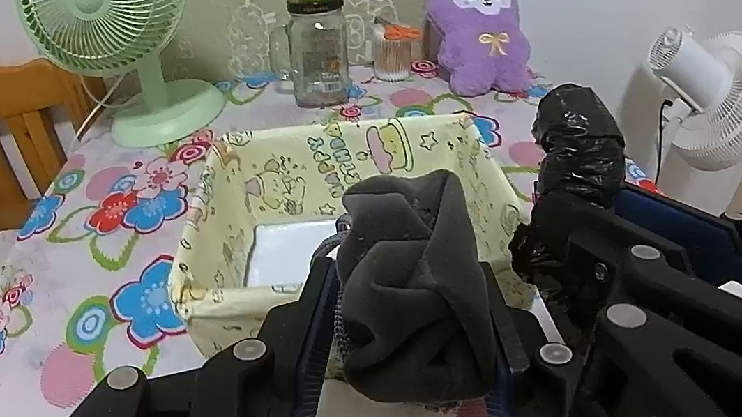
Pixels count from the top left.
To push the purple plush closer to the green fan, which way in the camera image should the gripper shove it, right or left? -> left
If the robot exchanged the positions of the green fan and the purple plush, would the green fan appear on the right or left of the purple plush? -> right
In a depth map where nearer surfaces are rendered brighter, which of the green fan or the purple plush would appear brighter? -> the green fan
